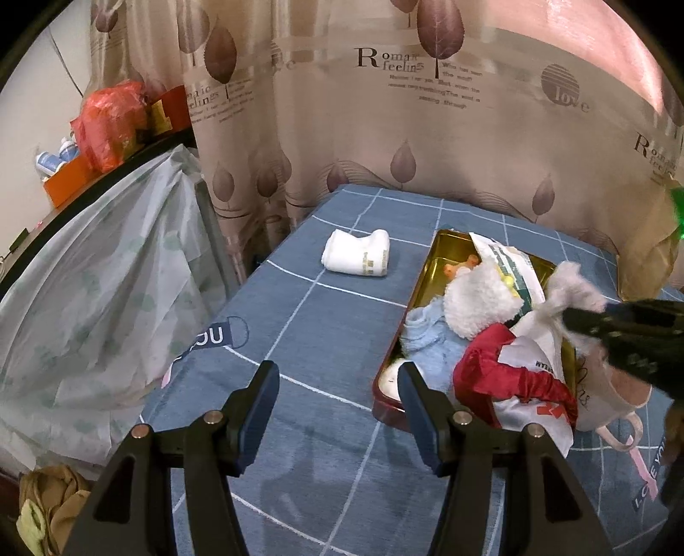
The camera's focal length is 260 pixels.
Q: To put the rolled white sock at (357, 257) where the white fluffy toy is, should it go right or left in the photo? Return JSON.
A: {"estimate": "right"}
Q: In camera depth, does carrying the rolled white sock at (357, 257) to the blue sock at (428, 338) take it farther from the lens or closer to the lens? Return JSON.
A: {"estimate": "closer"}
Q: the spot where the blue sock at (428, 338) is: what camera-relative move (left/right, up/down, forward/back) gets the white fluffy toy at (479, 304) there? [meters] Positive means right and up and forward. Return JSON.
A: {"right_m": -0.036, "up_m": -0.030, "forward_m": 0.024}
